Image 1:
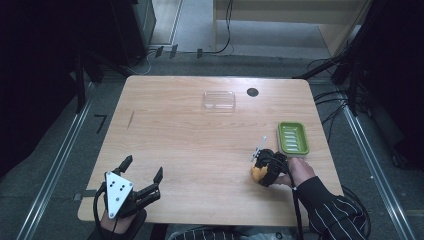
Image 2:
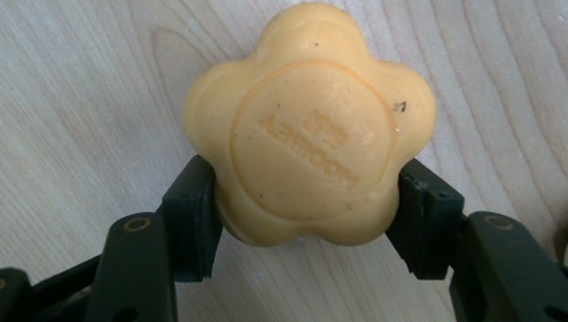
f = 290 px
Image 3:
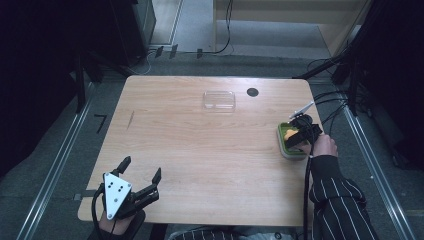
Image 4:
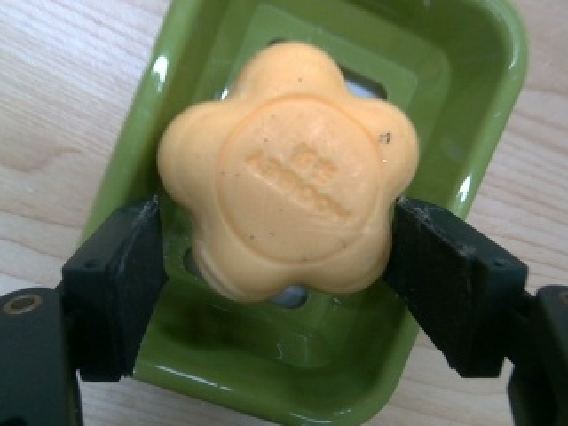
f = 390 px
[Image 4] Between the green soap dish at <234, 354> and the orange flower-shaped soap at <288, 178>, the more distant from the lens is the green soap dish.
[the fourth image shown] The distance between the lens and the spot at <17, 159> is 11.9 cm.
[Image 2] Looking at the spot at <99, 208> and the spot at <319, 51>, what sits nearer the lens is the spot at <319, 51>.
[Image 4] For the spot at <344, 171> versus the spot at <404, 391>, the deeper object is the spot at <404, 391>.
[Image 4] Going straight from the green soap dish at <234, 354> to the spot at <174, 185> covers 6.3 cm.
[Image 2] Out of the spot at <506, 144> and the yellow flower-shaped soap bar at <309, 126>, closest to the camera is the yellow flower-shaped soap bar at <309, 126>.
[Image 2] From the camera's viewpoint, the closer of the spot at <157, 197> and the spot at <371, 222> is the spot at <371, 222>.
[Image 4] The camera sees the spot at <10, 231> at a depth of 12.0 cm.
